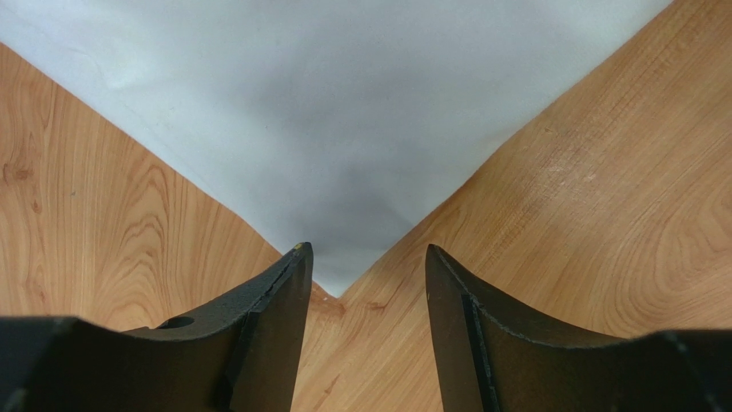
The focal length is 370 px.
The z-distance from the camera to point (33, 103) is 17.9cm.
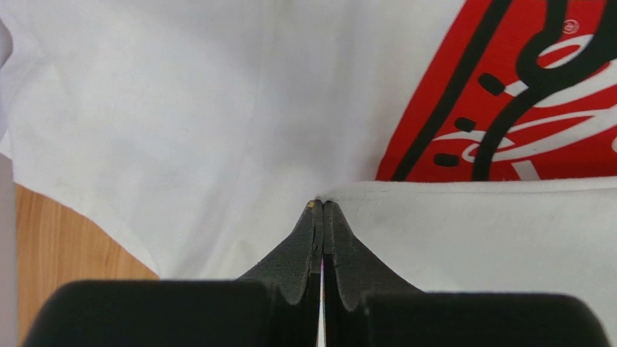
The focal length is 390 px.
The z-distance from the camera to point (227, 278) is 26.5cm.
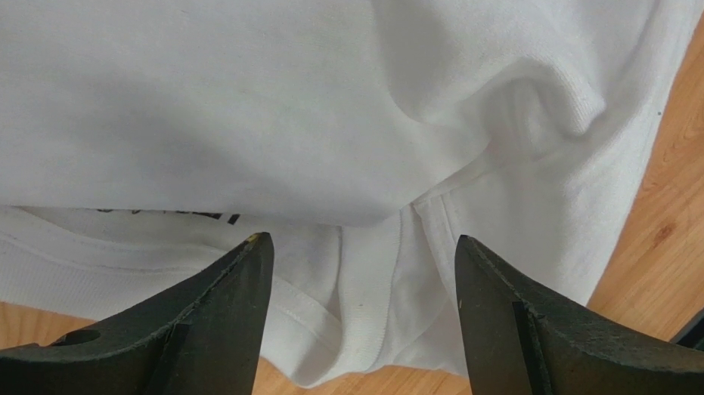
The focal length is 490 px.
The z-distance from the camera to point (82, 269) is 14.5cm.
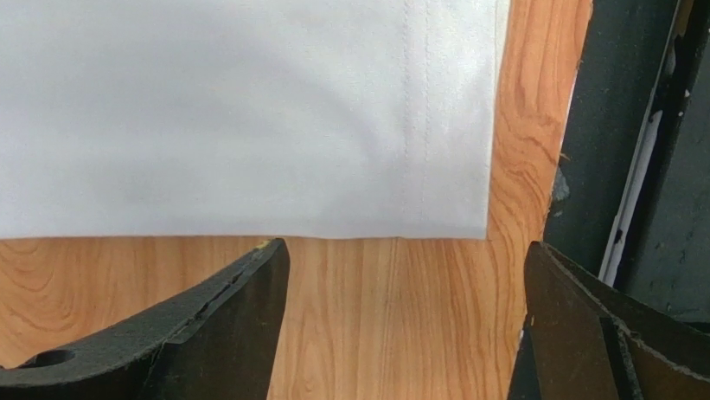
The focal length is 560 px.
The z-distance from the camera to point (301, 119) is 16.7cm.
